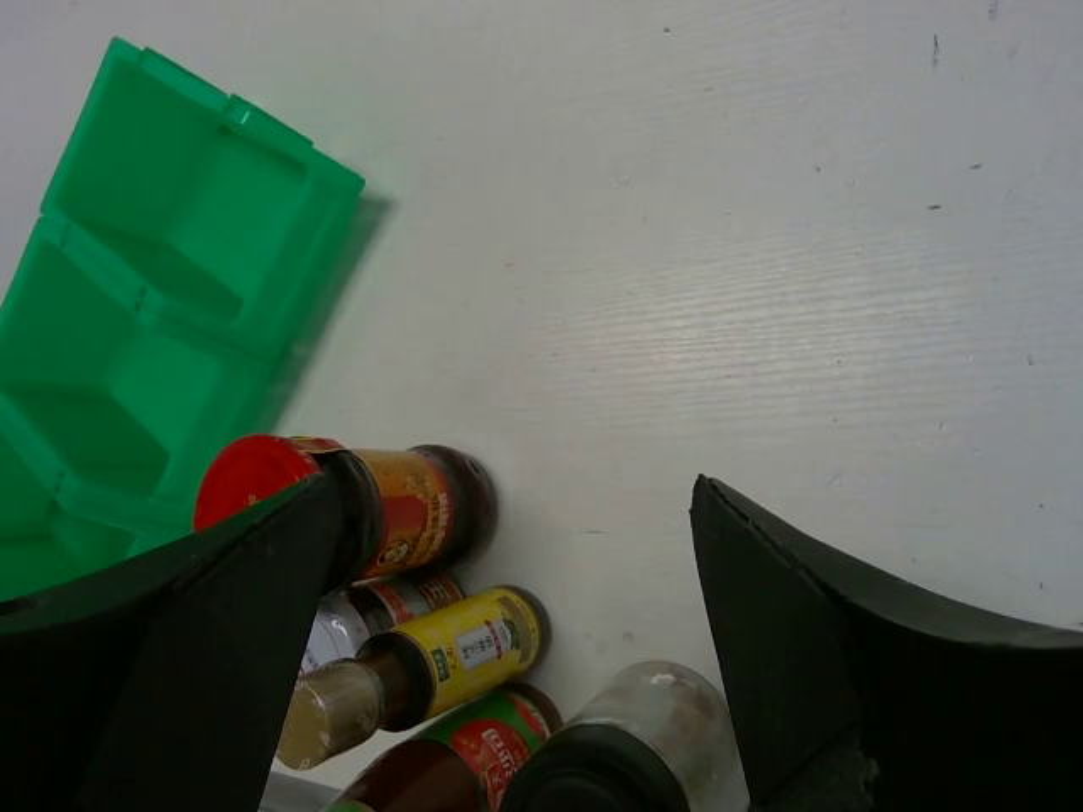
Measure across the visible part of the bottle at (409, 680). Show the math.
Real size ≈ 3.4 cm
Opposite edges: (389, 631), (425, 717)
Apparent size = sqrt((425 - 389)^2 + (717 - 631)^2) = 93 px
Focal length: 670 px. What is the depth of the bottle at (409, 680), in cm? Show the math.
Depth = focal length * real size / apparent size = 670 * 3.4 / 93 = 24.5 cm
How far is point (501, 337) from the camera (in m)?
0.360
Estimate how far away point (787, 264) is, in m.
0.301
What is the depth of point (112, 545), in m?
0.481
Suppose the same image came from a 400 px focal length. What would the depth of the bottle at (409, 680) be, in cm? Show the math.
Depth = focal length * real size / apparent size = 400 * 3.4 / 93 = 14.6 cm
